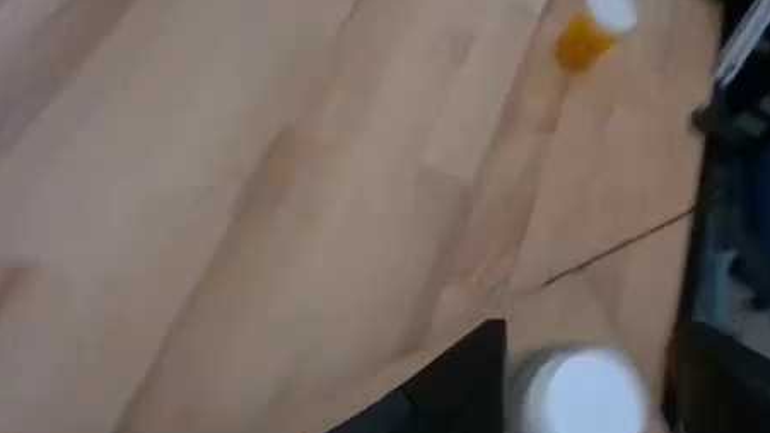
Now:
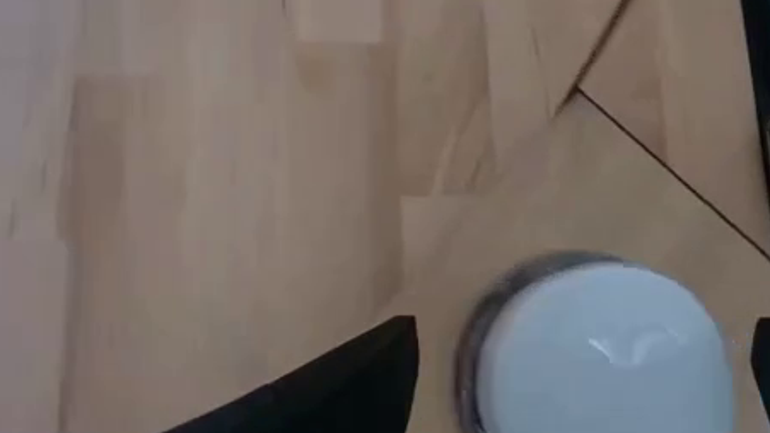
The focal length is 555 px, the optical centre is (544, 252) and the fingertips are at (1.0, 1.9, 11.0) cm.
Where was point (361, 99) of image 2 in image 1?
[444, 213]
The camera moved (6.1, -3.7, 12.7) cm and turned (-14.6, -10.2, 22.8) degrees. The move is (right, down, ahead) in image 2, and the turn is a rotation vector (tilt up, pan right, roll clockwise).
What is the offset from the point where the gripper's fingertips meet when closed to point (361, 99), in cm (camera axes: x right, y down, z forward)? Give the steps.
Same point in image 1: (444, 213)
Lens distortion: small
Without the rotation = (444, 213) rotated by (14.6, 10.2, -22.8) degrees = (504, 95)
Shift in x = 504 - 361 = 143 px
Pixels from centre = 504 - 544 = -40 px
Depth = (focal length * move right - pixels from centre * move ahead) / shift = (555 * 6.1 - (-40) * 12.7) / 143 = (3385.5 - (-508)) / 143 = 3893.5 / 143 = 27.2 cm
Right of the camera = (x - centre x) * depth / focal length = (361 - 544) * 27.2 / 555 = -9.0 cm
Down from the camera = (y - centre y) * depth / focal length = (99 - 252) * 27.2 / 555 = -7.5 cm
From the fingertips = (right, down, depth) - fingertips = (-9.0, -7.5, 27.2) - (1.0, 1.9, 11.0) = (-10.0, -9.4, 16.2) cm
Between the fingers? no
